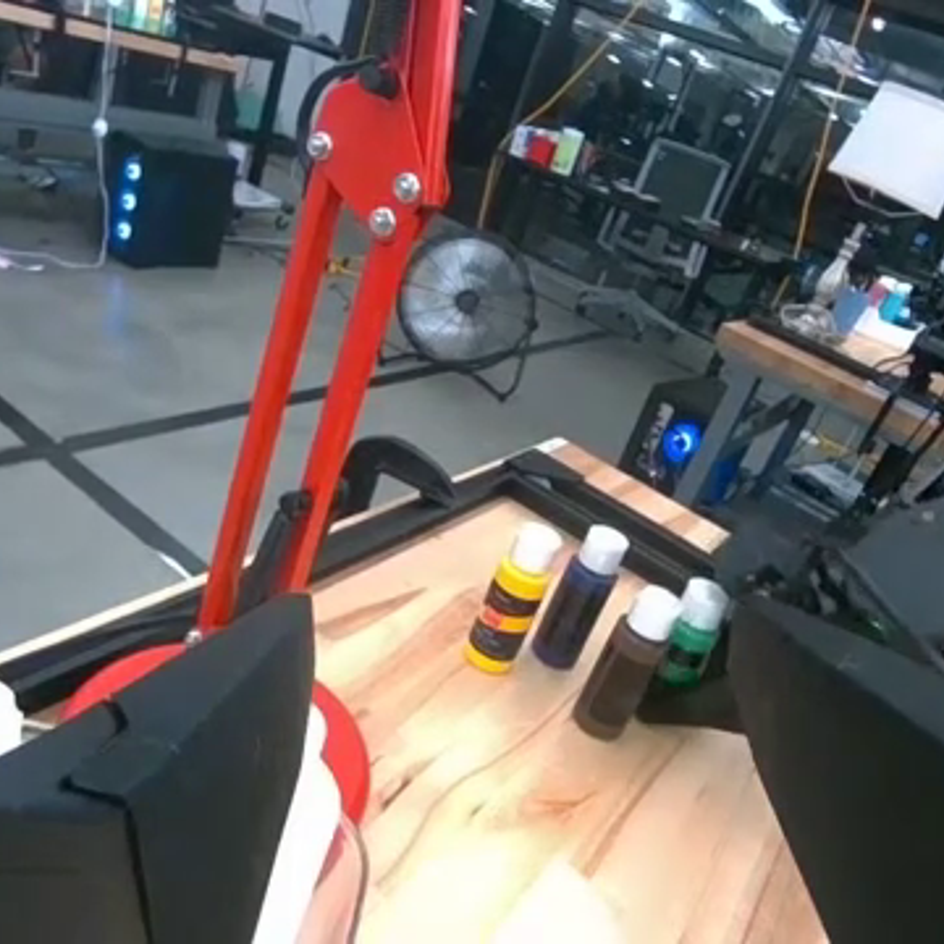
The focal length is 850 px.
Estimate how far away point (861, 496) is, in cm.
293.2
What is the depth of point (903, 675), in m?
0.082
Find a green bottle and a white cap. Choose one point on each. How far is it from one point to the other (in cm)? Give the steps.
Green bottle: at (696, 633), depth ≈ 54.5 cm
White cap: at (607, 541), depth ≈ 54.7 cm
Gap across the image ≈ 8.2 cm
Depth gap = 54.7 - 54.5 = 0.2 cm
Straight-line distance = √(gap across the image² + depth gap²) = √(8.2² + 0.2²) = 8.2 cm
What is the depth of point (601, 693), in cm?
51.9
